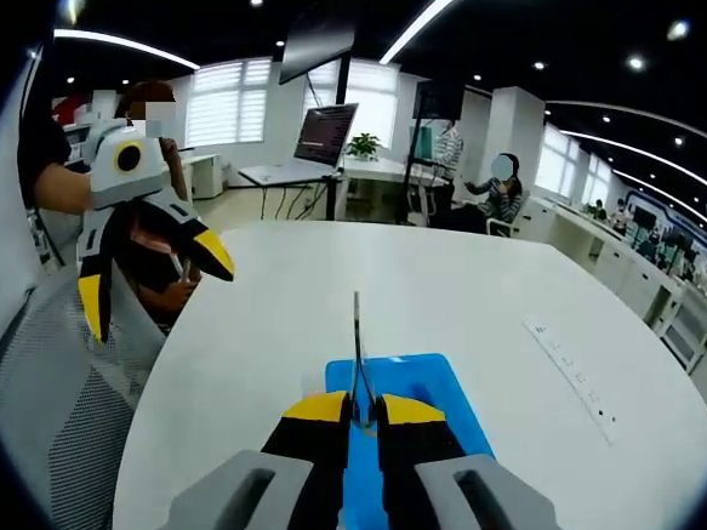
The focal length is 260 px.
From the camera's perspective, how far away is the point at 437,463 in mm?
51

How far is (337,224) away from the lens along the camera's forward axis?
0.71 m

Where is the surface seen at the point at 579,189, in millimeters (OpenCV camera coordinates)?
(5256, -1888, 4092)

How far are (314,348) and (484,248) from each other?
0.61 metres

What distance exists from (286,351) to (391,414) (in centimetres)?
23.5

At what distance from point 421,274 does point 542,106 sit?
464.0 cm

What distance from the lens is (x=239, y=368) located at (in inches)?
10.23

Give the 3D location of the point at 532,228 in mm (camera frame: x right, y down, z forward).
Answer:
(2218, -486, 2603)

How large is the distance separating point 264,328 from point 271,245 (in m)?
0.27

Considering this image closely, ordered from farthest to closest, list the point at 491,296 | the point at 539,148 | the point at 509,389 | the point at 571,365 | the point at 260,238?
the point at 539,148, the point at 260,238, the point at 491,296, the point at 571,365, the point at 509,389

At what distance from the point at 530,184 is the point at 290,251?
14.820 feet

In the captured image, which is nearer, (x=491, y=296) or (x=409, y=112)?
(x=491, y=296)

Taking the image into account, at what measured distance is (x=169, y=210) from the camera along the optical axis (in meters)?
0.18

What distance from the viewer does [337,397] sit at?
0.10 metres

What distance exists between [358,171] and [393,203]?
0.85 metres

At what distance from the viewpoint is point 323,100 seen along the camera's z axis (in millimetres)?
3636

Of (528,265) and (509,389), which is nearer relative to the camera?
(509,389)

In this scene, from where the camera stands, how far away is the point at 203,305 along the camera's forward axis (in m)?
0.35

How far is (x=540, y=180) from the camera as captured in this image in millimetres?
3981

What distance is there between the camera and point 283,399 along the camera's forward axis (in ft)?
0.76

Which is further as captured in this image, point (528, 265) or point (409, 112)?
point (409, 112)

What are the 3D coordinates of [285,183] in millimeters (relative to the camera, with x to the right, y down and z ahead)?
(-196, -234, 696)

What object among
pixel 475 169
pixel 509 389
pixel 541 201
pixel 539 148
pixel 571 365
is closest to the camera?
pixel 509 389
